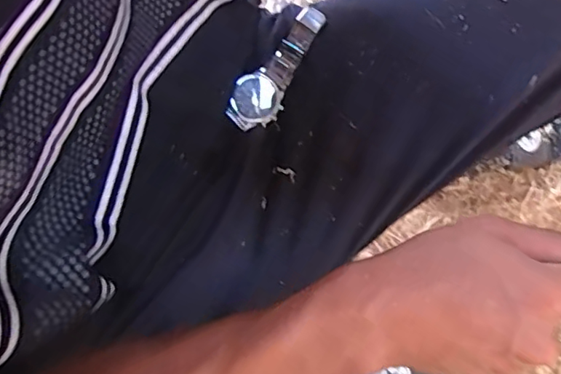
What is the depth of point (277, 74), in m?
0.42
